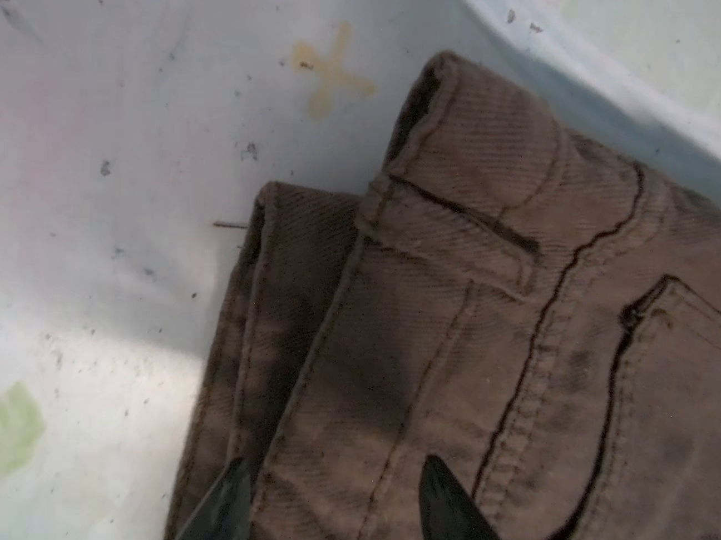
Moving the stitched pocket located at 682,496 over to the cloth located at 526,315 requires a horizontal shift in the frame to the left.
The way the cloth located at 526,315 must go, vertically in the frame, to land at the stitched pocket located at 682,496 is down.
